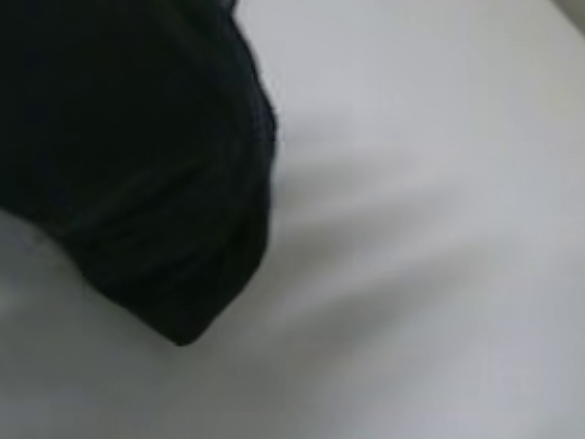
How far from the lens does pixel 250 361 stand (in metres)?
0.224

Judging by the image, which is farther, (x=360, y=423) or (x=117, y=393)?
(x=360, y=423)

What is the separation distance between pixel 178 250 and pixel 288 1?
0.193 m

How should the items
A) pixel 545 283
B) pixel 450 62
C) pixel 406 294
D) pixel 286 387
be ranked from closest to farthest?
pixel 286 387, pixel 406 294, pixel 545 283, pixel 450 62

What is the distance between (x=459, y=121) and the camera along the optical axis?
0.385 meters

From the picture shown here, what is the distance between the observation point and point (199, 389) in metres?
0.210

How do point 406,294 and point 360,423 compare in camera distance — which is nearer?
point 360,423

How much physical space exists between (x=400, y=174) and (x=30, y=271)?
163mm

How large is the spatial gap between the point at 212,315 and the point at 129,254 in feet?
0.102

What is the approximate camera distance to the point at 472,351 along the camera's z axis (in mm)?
281

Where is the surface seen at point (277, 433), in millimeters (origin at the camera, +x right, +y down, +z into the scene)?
(-3, 52, 215)

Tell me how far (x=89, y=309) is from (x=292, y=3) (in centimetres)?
20.0

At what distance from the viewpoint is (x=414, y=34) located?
419 millimetres

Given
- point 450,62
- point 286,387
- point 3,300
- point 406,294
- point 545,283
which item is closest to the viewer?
point 3,300

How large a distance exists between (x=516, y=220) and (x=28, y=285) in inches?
8.78

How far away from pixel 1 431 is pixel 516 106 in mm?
335

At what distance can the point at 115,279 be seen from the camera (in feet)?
0.667

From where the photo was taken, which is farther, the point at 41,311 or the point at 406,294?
the point at 406,294

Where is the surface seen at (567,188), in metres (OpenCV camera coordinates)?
(0.138, -0.015, 0.413)

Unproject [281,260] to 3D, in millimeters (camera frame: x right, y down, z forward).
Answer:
(-3, 12, 255)

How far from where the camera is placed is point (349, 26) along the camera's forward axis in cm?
38.0

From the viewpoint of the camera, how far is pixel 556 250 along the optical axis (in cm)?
36.2

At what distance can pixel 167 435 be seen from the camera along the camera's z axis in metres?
0.197
